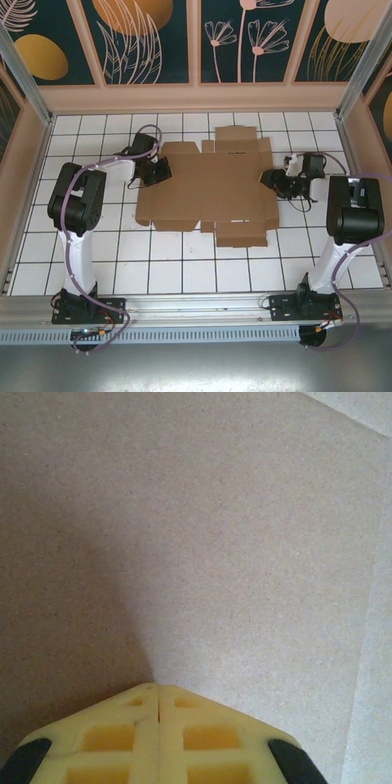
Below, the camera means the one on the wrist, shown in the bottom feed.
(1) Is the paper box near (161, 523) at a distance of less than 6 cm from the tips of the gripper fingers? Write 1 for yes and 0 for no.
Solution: 1
